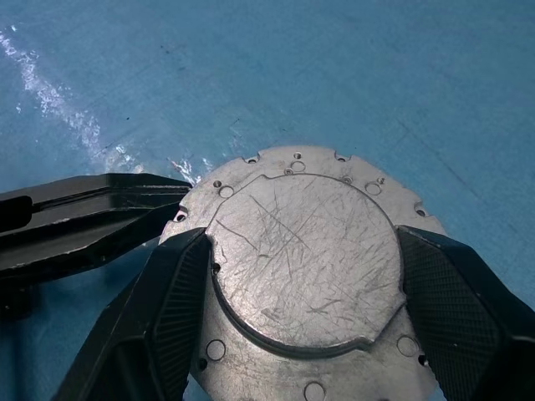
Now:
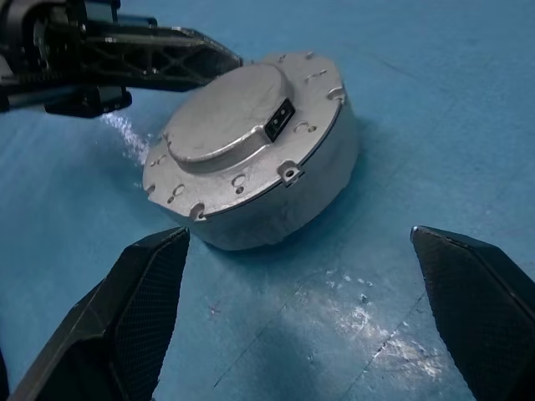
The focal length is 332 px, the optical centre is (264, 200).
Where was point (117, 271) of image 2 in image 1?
on the gripper
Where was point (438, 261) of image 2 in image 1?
on the gripper
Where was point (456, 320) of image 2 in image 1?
on the gripper
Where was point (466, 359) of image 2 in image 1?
on the gripper
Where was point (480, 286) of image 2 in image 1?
on the gripper
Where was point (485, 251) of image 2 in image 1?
on the gripper
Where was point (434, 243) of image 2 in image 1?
on the gripper
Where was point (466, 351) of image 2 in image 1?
on the gripper
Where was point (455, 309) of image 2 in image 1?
on the gripper
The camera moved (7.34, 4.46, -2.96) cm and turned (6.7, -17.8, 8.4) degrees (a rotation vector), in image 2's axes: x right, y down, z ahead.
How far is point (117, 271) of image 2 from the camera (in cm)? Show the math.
Match in image 1: it moves with the camera, so can't triangulate
Depth: about 7.2 cm
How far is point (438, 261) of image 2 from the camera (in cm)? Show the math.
Match in image 1: it moves with the camera, so can't triangulate
Depth: about 8.7 cm
